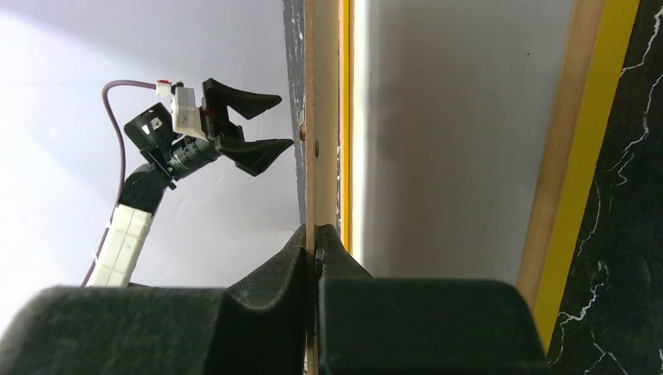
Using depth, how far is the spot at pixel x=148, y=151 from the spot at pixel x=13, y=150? 51.4 centimeters
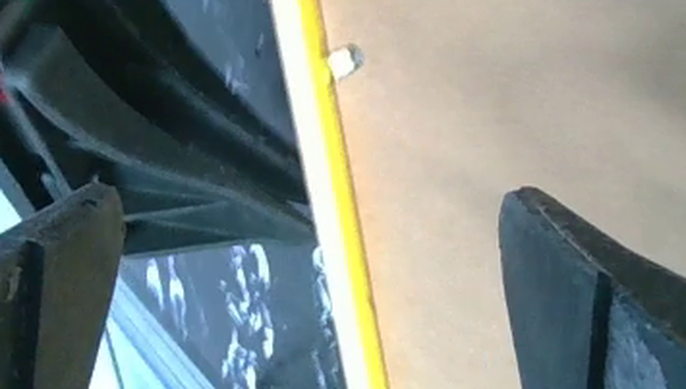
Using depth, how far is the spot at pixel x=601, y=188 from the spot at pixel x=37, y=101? 15.8 centimeters
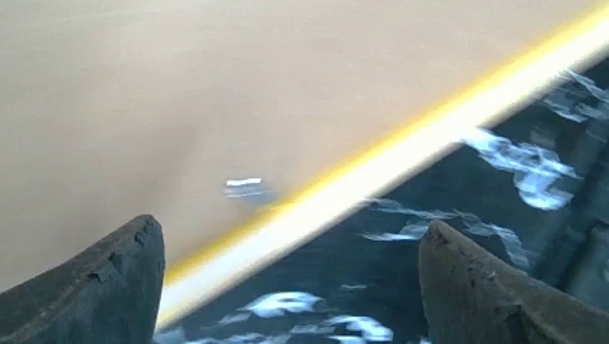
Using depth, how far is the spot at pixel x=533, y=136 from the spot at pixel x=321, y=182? 11.9 centimeters
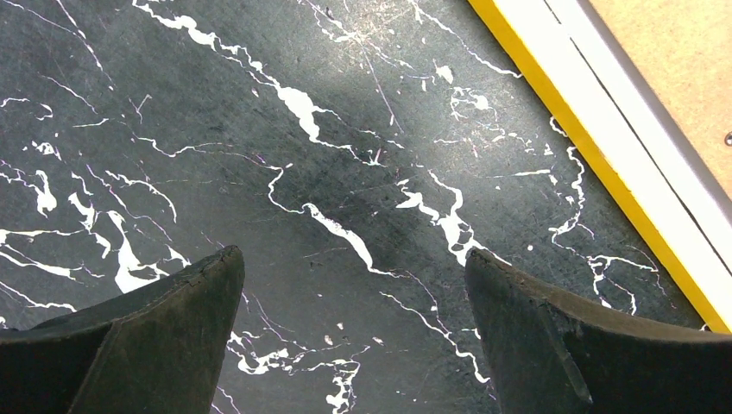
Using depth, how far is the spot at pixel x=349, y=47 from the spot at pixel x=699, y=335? 15.3 centimeters
